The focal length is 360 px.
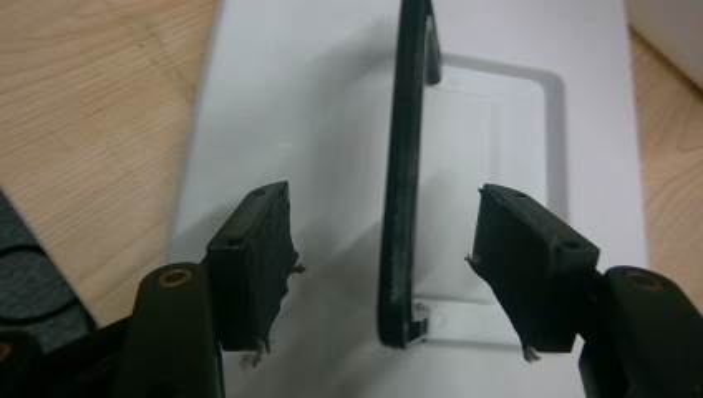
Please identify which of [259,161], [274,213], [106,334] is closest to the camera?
[106,334]

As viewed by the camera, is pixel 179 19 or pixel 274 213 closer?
pixel 274 213

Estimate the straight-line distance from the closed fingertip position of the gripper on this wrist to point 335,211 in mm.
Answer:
27

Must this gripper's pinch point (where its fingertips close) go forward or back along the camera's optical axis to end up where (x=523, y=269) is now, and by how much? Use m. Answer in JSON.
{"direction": "back", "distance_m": 0.031}

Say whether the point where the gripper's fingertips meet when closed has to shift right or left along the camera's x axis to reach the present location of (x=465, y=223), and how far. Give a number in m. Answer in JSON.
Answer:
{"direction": "right", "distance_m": 0.035}

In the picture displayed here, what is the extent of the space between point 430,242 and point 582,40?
0.126 m

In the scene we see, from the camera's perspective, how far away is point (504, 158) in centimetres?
15.2

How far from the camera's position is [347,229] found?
0.135 metres

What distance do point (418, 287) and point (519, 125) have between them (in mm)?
85

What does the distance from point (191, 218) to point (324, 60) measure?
0.082m

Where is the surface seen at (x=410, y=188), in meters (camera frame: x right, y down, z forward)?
(0.015, -0.003, 0.090)

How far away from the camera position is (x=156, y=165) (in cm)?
15.4

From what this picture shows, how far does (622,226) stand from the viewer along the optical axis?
0.151m

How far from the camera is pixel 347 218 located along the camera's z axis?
136 millimetres

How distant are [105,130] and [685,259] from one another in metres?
0.271

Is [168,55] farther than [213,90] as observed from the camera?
Yes

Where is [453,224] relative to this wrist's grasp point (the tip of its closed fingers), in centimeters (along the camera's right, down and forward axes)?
(3.0, 0.4, 2.9)

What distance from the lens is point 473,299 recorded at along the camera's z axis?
135 mm

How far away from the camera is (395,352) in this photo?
12.6 cm

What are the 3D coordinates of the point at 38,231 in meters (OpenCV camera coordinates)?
(-0.124, 0.013, 0.142)

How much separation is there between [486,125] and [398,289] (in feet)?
0.323

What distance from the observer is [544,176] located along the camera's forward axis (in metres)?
0.154

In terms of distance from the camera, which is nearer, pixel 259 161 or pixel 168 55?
pixel 259 161

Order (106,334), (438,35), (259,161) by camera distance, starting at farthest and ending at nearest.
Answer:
(438,35), (259,161), (106,334)

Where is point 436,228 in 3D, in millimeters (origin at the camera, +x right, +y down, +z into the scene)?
(34, 12, 140)

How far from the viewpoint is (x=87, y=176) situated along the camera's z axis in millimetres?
149

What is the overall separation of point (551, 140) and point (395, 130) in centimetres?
10.0
